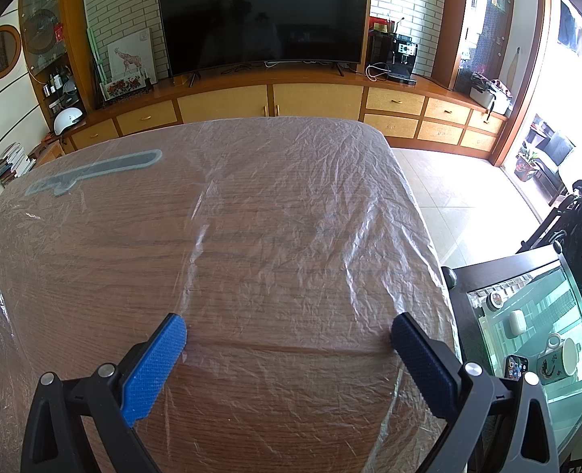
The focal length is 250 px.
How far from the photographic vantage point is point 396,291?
4.88 inches

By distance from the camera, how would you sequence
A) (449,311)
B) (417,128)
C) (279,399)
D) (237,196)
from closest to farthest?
(279,399)
(449,311)
(237,196)
(417,128)

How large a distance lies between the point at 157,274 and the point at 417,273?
15.2cm

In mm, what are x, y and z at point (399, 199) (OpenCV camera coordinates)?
(79, -27, 168)

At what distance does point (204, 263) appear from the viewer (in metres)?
0.135

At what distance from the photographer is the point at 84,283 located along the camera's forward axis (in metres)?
0.123

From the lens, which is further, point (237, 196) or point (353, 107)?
point (353, 107)

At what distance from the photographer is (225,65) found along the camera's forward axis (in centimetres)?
128.6

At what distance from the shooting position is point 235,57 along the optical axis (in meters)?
1.250

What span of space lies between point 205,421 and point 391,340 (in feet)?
0.314

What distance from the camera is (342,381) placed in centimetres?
9.6

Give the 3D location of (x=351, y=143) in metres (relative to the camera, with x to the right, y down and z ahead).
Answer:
(0.055, -0.085, 0.213)

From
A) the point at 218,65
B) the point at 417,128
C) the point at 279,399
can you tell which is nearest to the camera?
the point at 279,399

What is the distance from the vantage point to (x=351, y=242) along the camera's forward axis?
0.473ft

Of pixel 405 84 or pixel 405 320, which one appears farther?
pixel 405 84

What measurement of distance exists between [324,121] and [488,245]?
1.409 m

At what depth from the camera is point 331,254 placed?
13.9 cm

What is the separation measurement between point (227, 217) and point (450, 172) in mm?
1859

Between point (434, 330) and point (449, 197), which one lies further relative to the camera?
point (449, 197)

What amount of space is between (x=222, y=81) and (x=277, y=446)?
1.579m

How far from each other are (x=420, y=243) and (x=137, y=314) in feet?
0.574

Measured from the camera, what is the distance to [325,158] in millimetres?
196

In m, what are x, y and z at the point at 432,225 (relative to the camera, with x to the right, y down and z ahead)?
(0.760, -0.066, 1.183)
